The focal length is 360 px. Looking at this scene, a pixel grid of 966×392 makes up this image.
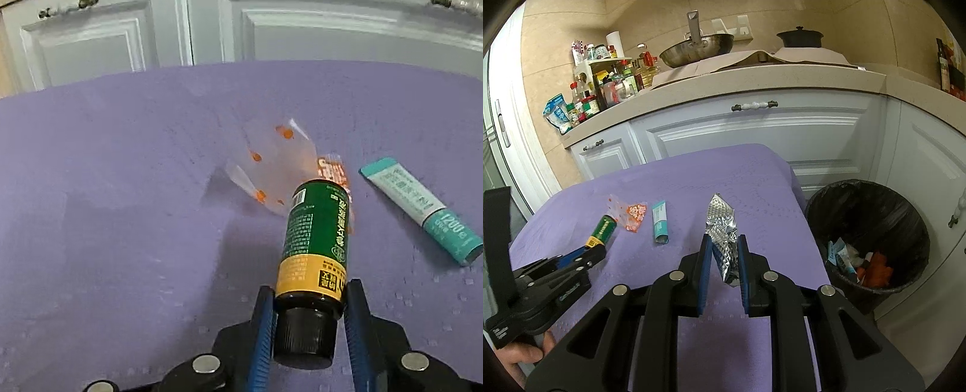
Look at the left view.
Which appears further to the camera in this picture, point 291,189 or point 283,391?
point 291,189

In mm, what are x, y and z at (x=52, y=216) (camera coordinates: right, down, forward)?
(-125, 12, 207)

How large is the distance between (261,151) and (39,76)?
593 mm

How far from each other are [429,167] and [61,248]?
0.234m

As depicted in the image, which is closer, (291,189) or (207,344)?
(207,344)

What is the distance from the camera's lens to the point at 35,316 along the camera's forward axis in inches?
6.03

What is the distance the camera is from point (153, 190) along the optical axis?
0.703 ft

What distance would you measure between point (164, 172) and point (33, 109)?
233 millimetres

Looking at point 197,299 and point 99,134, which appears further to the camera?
point 99,134

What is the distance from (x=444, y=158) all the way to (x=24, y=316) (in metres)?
0.275

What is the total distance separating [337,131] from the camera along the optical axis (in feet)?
0.802

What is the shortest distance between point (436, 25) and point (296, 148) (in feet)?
1.258

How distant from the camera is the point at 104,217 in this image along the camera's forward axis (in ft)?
0.661

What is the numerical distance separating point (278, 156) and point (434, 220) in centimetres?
8.5

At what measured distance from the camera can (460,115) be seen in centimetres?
25.8

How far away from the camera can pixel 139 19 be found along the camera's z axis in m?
0.467

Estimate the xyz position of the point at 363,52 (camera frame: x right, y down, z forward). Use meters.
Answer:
(0.163, -0.203, 0.443)

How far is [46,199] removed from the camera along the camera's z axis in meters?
0.221

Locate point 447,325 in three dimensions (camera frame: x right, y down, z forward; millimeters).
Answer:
(88, 57, 128)

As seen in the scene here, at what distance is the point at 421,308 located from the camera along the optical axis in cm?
13.7

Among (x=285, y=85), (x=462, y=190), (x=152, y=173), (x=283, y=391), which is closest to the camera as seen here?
(x=283, y=391)

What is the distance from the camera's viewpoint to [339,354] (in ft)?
0.418

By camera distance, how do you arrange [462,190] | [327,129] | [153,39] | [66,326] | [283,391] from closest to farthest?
[283,391], [66,326], [462,190], [327,129], [153,39]
